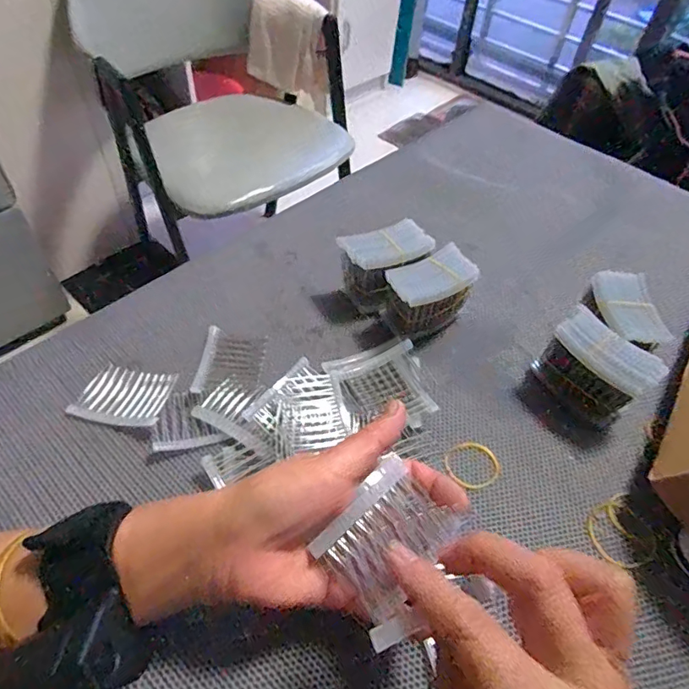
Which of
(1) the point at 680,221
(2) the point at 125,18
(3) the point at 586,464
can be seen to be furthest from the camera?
(2) the point at 125,18

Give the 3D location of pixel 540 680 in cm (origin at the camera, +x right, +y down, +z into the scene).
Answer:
(6.3, 10.9, 16.1)

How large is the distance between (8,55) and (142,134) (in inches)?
12.43

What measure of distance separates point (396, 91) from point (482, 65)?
1.220 ft

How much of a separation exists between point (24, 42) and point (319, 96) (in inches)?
24.45

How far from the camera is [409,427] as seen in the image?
0.333 metres

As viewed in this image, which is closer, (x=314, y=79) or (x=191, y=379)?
(x=191, y=379)

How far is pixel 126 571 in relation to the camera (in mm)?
223

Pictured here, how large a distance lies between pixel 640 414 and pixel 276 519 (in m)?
0.286

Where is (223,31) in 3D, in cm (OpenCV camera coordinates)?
(-27.6, -71.3, 113.2)

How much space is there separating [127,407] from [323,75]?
1.054 meters

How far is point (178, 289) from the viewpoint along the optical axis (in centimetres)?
40.9

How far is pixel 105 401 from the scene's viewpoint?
0.340 metres

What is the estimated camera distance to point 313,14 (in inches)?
40.66

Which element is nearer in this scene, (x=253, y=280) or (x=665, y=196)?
(x=253, y=280)

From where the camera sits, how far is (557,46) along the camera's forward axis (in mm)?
1883

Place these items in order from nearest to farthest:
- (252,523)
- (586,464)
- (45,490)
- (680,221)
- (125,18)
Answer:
(252,523)
(45,490)
(586,464)
(680,221)
(125,18)

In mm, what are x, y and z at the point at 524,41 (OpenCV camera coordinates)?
(698, -1175, 1933)

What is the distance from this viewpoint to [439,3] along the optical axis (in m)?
2.045

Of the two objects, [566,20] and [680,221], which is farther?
[566,20]

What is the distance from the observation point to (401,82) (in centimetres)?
206.8

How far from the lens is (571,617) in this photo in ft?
0.566

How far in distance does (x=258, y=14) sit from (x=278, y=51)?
0.271 ft
